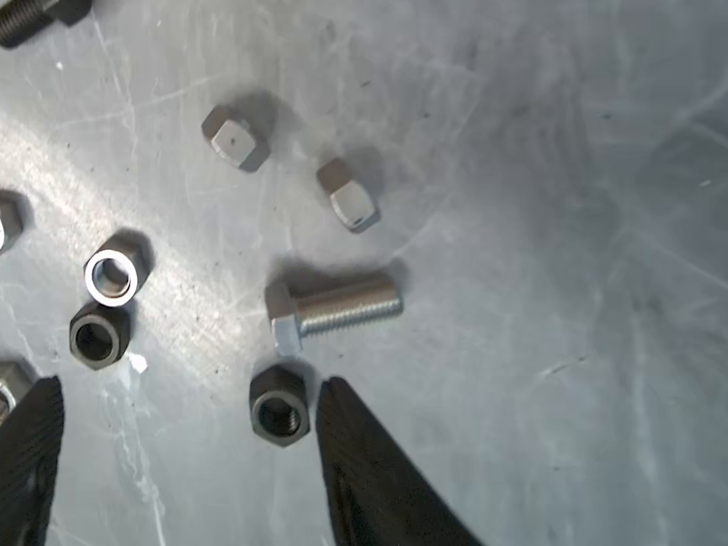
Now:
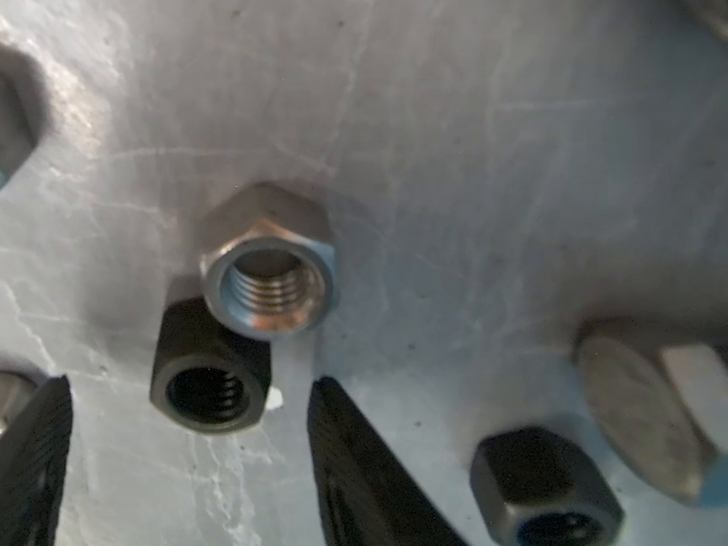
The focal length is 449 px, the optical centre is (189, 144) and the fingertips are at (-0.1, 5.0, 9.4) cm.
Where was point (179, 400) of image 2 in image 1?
[82, 347]
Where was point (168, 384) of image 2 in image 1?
[77, 338]
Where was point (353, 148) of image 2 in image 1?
[144, 217]
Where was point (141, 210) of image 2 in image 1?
[67, 256]
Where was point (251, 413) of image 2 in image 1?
[116, 353]
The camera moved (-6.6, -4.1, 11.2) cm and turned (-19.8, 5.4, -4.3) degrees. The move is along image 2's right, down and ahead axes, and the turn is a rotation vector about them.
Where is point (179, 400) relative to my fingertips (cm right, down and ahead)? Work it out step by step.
Same point in image 1: (82, 347)
Lens distortion: small
Corrected for the turn = (82, 347) rotated by (19.8, -5.4, 4.3) degrees = (38, 173)
Disparity in y = 173 - 400 = -227 px
Pixels from centre = 173 - 144 = 29 px
Depth = (focal length * move down - pixels from centre * move ahead) / disparity = (449 * (-4.1) - 29 * 11.2) / (-227) = (-1840.9 - 324.8) / (-227) = -2165.7 / (-227) = 9.5 cm
Right of the camera ~ -0.2 cm
Down from the camera ~ 5.1 cm
From the fingertips = (right, down, depth) - fingertips = (-0.2, 5.1, 9.5) - (-0.1, 5.0, 9.4) = (-0.1, 0.1, 0.1) cm
Between the fingers? yes
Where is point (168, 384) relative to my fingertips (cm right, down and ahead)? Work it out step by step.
Same point in image 1: (77, 338)
Lens distortion: small
Corrected for the turn = (77, 338) rotated by (19.8, -5.4, 4.3) degrees = (33, 165)
Disparity in y = 165 - 384 = -219 px
Pixels from centre = 165 - 144 = 21 px
Depth = (focal length * move down - pixels from centre * move ahead) / disparity = (449 * (-4.1) - 21 * 11.2) / (-219) = (-1840.9 - 235.2) / (-219) = -2076.1 / (-219) = 9.5 cm
Right of the camera ~ -0.4 cm
Down from the camera ~ 4.8 cm
From the fingertips = (right, down, depth) - fingertips = (-0.4, 4.8, 9.5) - (-0.1, 5.0, 9.4) = (-0.3, -0.2, 0.1) cm
Between the fingers? yes
